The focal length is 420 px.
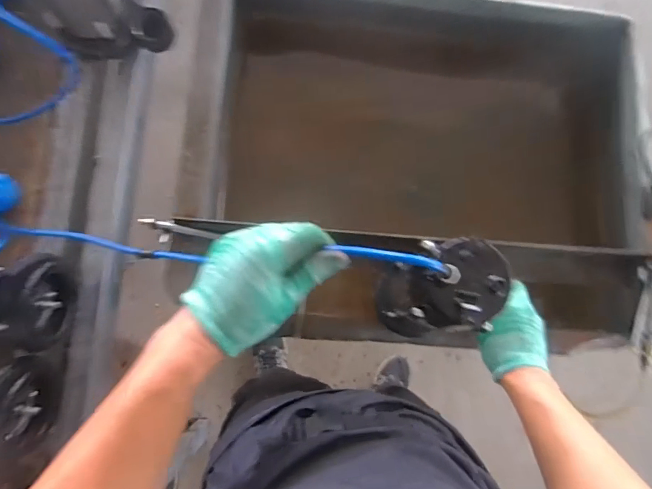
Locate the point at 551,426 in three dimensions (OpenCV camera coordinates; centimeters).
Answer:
(24.0, 19.5, 43.7)

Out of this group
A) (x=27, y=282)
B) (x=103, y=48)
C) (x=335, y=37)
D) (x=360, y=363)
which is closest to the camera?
(x=27, y=282)

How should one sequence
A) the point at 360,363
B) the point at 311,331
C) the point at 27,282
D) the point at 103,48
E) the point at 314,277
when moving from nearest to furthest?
1. the point at 314,277
2. the point at 27,282
3. the point at 311,331
4. the point at 103,48
5. the point at 360,363

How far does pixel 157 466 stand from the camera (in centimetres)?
32.8

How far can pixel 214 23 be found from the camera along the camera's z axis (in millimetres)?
688

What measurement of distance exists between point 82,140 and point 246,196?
0.945ft

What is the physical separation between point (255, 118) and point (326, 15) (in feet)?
0.727

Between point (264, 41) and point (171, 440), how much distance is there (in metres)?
0.680

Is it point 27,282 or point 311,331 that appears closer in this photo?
point 27,282

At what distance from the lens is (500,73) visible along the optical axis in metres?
0.731

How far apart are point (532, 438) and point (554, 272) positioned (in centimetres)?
30.9

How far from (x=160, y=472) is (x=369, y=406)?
21.9cm

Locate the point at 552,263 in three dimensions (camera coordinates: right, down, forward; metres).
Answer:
(0.369, 0.031, 0.674)

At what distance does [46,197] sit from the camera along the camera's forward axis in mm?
631

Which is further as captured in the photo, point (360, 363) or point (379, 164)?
point (360, 363)

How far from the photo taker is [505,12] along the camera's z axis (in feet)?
2.251

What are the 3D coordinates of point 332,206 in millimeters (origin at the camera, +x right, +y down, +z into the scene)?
(16, -77, 885)

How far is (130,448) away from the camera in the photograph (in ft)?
1.007

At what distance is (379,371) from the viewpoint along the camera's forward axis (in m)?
1.311

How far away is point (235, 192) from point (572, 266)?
1.995 feet

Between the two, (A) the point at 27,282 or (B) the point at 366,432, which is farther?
(A) the point at 27,282

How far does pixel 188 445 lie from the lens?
113.5cm

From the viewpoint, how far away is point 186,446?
1.132 metres
